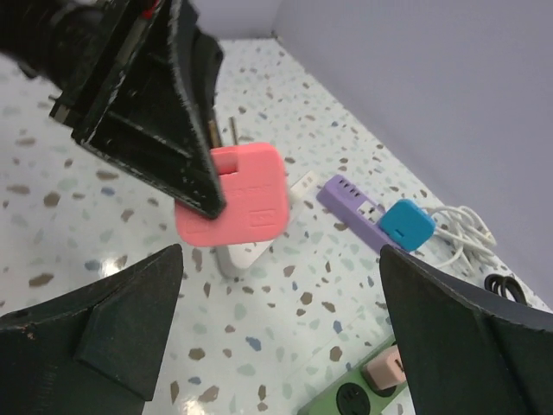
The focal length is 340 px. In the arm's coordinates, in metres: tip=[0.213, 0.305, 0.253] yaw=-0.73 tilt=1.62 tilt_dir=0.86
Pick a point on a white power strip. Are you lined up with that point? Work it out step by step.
White power strip: at (235, 258)
Where the gripper would land if lowered straight down: (202, 394)
Gap right in the picture ≈ 0.010 m
Gap up in the picture ≈ 0.128 m
Picture right, in the arm's axes = (cos(yaw), sin(yaw)) = (cos(-0.73), sin(-0.73)) = (0.745, -0.667)
Picture up, in the arm's axes = (-sin(yaw), cos(yaw)) = (0.667, 0.745)
Move = gap right · picture right + gap up · picture up = 0.010 · (0.745, -0.667) + 0.128 · (0.667, 0.745) = (0.093, 0.089) m
New position = tip + move = (0.213, 0.305) + (0.093, 0.089) = (0.306, 0.394) m
Length of the move = √(0.093² + 0.089²) = 0.129 m
Lined up (within 0.02 m)? 0.129 ≥ 0.02, so no
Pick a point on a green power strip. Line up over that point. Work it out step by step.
Green power strip: at (350, 395)
Where the gripper would land if lowered straight down: (202, 394)
Gap right in the picture ≈ 0.141 m
Gap up in the picture ≈ 0.004 m
Picture right, in the arm's axes = (cos(yaw), sin(yaw)) = (cos(-0.73), sin(-0.73)) = (0.745, -0.667)
Picture up, in the arm's axes = (-sin(yaw), cos(yaw)) = (0.667, 0.745)
Move = gap right · picture right + gap up · picture up = 0.141 · (0.745, -0.667) + 0.004 · (0.667, 0.745) = (0.108, -0.091) m
New position = tip + move = (0.213, 0.305) + (0.108, -0.091) = (0.321, 0.214) m
Length of the move = √(0.108² + (-0.091)²) = 0.141 m
Already lined up (within 0.02 m)? 0.141 ≥ 0.02, so no
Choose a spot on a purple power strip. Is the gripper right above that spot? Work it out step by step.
Purple power strip: at (339, 194)
Where the gripper would land if lowered straight down: (202, 394)
Gap right in the picture ≈ 0.152 m
Gap up in the picture ≈ 0.274 m
Picture right, in the arm's axes = (cos(yaw), sin(yaw)) = (cos(-0.73), sin(-0.73)) = (0.745, -0.667)
Picture up, in the arm's axes = (-sin(yaw), cos(yaw)) = (0.667, 0.745)
Move = gap right · picture right + gap up · picture up = 0.152 · (0.745, -0.667) + 0.274 · (0.667, 0.745) = (0.296, 0.103) m
New position = tip + move = (0.213, 0.305) + (0.296, 0.103) = (0.509, 0.408) m
Length of the move = √(0.296² + 0.103²) = 0.313 m
Lined up (within 0.02 m)? 0.313 ≥ 0.02, so no
